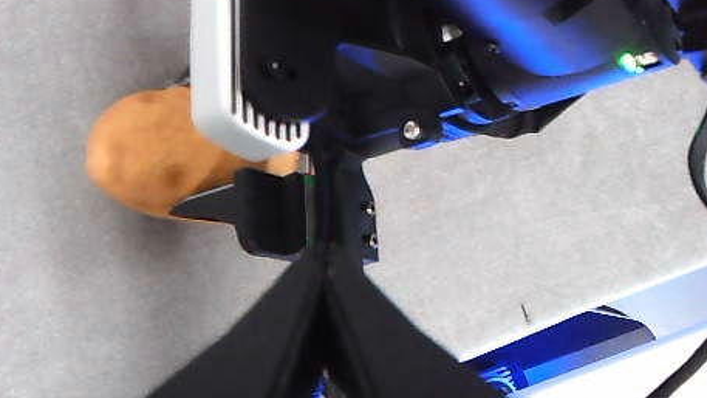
<question>my fingertips and the potato at (143, 160), less than 9 centimeters apart? Write 1 for yes and 0 for no.</question>
<answer>0</answer>
